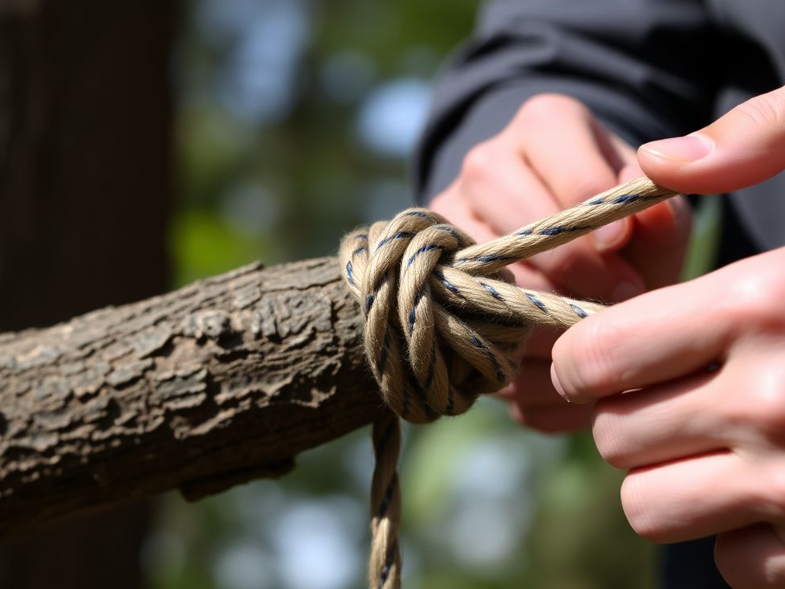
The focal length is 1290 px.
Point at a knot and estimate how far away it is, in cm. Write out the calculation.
Pixel: (441, 312)
Opposite edges: (346, 237), (514, 373)
Size in pixels = √((514 − 346)² + (373 − 237)²) = 216 px
Actual size ≈ 4.5 cm
Distance from the camera = focal length × actual size / size in pixels = 1290 × 4.5 / 216 = 26.9 cm
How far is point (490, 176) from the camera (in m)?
0.310
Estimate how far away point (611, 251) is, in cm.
29.8
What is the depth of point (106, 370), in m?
0.297
